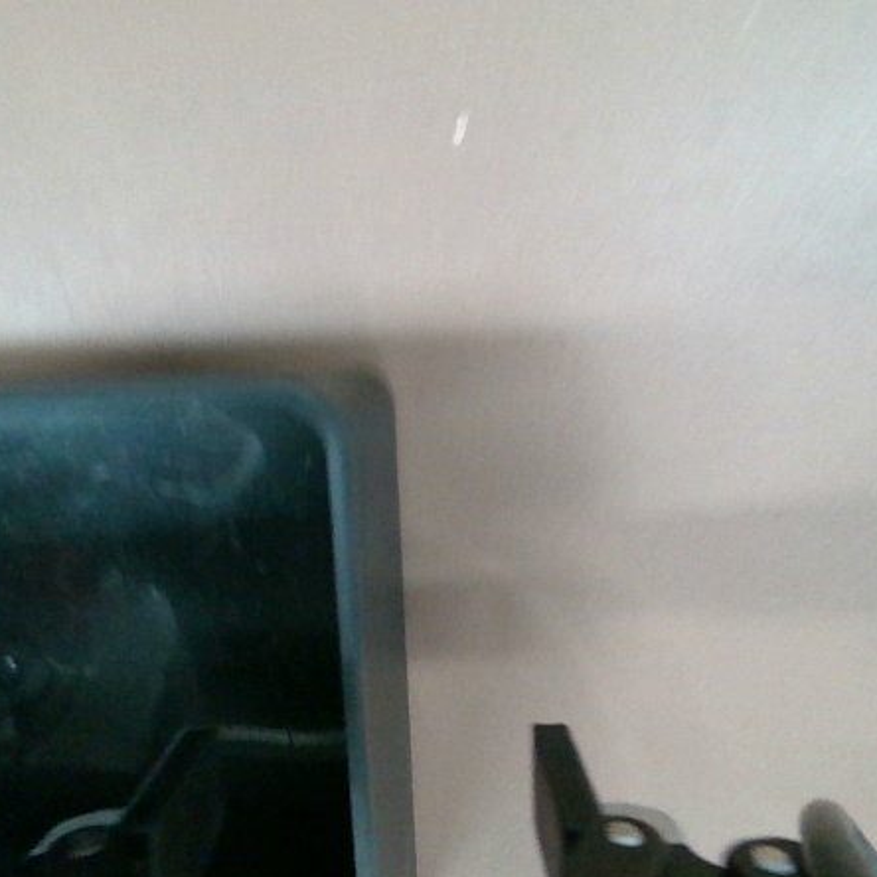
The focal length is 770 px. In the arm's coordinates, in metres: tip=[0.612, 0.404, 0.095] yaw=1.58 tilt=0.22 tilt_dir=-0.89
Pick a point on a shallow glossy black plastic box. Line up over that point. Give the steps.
Shallow glossy black plastic box: pixel (50, 577)
Spot straight below the gripper: (440, 582)
Gap right in the image ≈ -0.131 m
Gap up in the image ≈ 0.003 m
Image right, in the arm's axes = (cos(yaw), sin(yaw)) = (cos(1.58), sin(1.58)) = (-0.009, 1.000)
Image up, in the arm's axes = (-sin(yaw), cos(yaw)) = (-1.000, -0.009)
Move = gap right · image right + gap up · image up = -0.131 · (-0.009, 1.000) + 0.003 · (-1.000, -0.009) = (-0.002, -0.131) m
New position = tip + move = (0.612, 0.404) + (-0.002, -0.131) = (0.610, 0.273) m
Distance to move = √((-0.002)² + (-0.131)²) = 0.131 m
Lined up to begin with (within 0.02 m)? 0.131 ≥ 0.02, so no
